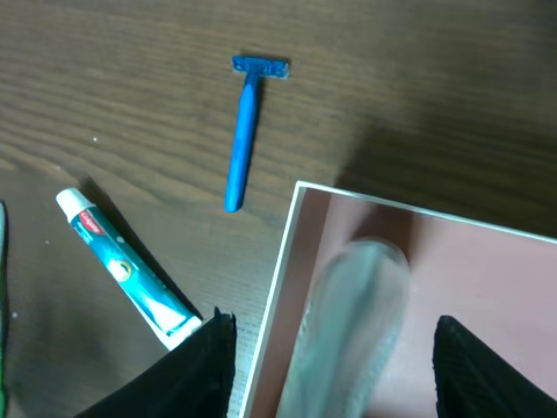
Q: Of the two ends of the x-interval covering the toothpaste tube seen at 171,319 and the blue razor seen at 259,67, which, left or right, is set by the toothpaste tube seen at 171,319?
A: left
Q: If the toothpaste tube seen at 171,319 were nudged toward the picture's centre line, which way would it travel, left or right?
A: right
